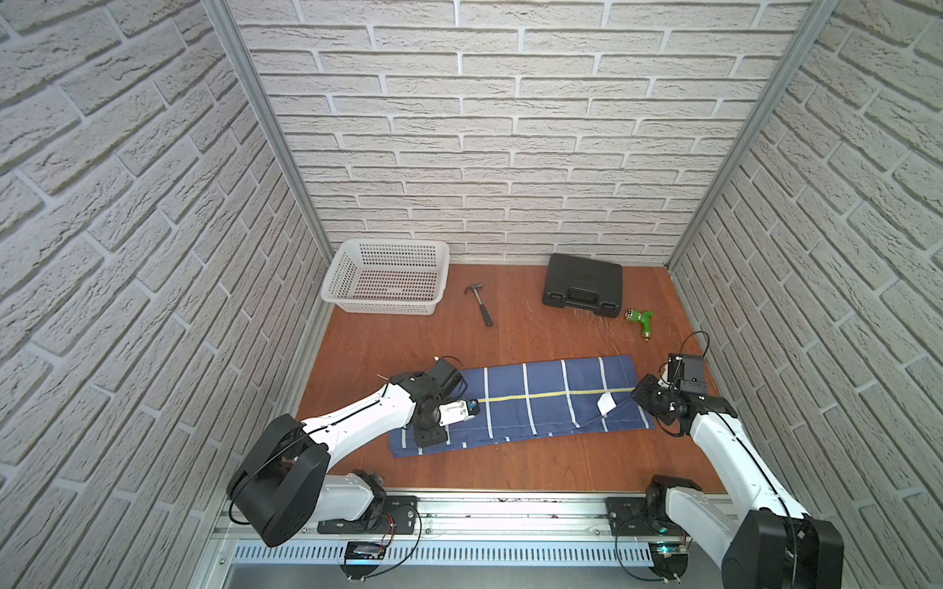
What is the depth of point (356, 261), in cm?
118.0
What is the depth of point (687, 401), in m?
0.611
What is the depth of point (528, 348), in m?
1.025
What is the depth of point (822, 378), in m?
0.708
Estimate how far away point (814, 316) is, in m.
0.725
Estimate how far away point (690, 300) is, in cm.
118.2
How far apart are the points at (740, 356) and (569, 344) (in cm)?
43.9
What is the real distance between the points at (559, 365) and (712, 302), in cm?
51.5
